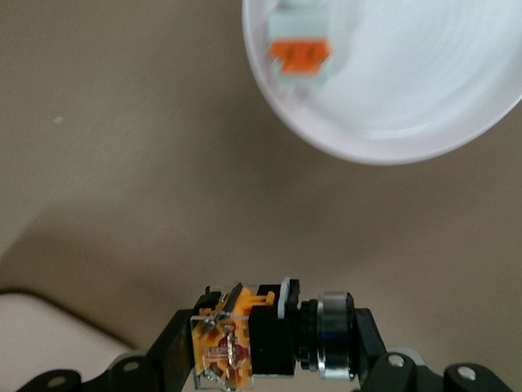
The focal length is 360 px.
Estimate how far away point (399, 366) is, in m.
0.107
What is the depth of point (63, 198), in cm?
32.5
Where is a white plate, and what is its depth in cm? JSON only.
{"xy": [442, 45], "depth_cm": 23.0}
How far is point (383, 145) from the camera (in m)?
0.267
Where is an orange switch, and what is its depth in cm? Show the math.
Location: (301, 56)
Opposite edges: (269, 56), (328, 56)
Span in the image = 328 - 269 = 59 px
Real span: about 3.5 cm
Depth = focal length * real span / span in the image = 360 * 3.5 / 59 = 21.4 cm
